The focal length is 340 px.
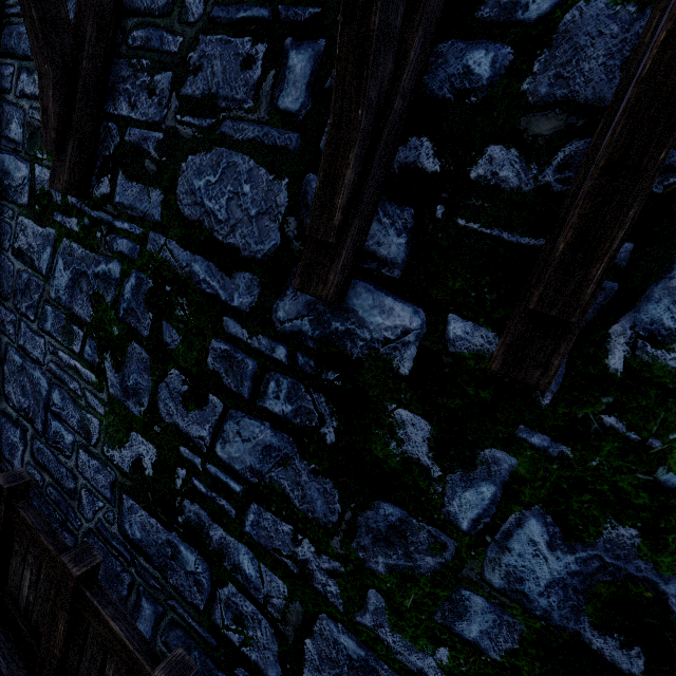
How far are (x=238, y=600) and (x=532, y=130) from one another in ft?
9.04

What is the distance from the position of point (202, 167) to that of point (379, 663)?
2.75 meters

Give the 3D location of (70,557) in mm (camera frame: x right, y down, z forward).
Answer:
(-1702, 1393, 2148)

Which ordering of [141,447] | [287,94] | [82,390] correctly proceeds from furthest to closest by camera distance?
[82,390], [141,447], [287,94]

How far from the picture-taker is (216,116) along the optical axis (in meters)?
1.91

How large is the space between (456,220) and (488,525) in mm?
1244

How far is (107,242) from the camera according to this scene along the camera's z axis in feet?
7.87

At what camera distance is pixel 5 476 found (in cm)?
253

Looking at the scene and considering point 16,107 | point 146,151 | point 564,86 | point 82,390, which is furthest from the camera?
point 16,107

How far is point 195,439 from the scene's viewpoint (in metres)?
2.09

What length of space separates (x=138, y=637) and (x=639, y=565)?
2.53m

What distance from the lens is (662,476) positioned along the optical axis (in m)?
1.12

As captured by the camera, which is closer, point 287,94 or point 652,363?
point 652,363

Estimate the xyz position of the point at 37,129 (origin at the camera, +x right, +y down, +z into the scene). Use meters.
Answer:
(-2.44, -1.69, 2.74)

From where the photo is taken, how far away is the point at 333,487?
168cm

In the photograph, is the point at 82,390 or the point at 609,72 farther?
the point at 82,390

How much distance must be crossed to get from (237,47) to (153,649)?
340 cm

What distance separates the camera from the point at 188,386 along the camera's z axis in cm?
210

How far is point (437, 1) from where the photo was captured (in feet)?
4.17

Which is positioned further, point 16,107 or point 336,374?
point 16,107

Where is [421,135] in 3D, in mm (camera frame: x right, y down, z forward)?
(353, -850, 1420)

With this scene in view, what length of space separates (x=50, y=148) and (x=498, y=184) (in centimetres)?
278

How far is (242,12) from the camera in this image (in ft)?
5.90
